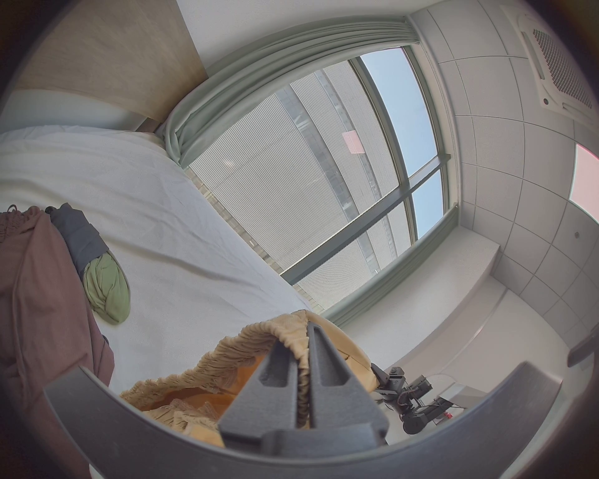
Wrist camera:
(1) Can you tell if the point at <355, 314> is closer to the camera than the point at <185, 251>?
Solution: nope
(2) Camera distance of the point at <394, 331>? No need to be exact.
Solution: ~64 inches
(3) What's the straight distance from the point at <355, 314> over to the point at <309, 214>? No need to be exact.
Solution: ~57 inches
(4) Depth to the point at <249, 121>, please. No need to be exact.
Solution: ~37 inches
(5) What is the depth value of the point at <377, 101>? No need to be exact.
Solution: ~43 inches
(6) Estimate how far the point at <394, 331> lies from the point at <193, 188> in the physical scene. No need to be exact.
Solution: ~95 inches
